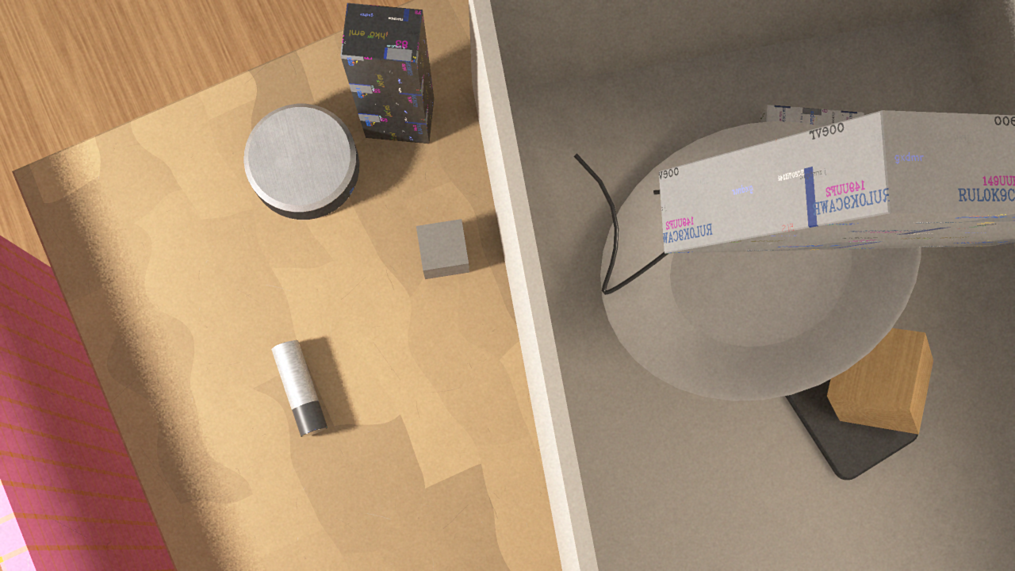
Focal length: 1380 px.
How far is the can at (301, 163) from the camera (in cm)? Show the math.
Actual size ≈ 8.8 cm
Opposite edges: (283, 106), (319, 216)
Apparent size = √((319 − 283)² + (216 − 106)²) = 116 px
Distance from the camera = focal length × actual size / apparent size = 1380 × 8.8 / 116 = 104.7 cm
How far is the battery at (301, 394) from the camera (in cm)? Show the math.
Actual size ≈ 7.1 cm
Opposite edges: (284, 343), (314, 433)
Apparent size = √((314 − 284)² + (433 − 343)²) = 95 px
Distance from the camera = focal length × actual size / apparent size = 1380 × 7.1 / 95 = 103.1 cm
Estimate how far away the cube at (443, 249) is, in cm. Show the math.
Actual size ≈ 4.0 cm
Opposite edges: (439, 223), (447, 275)
Apparent size = √((447 − 439)² + (275 − 223)²) = 53 px
Distance from the camera = focal length × actual size / apparent size = 1380 × 4.0 / 53 = 104.2 cm
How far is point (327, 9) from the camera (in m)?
1.822
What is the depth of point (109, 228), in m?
1.064
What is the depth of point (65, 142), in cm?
178.4
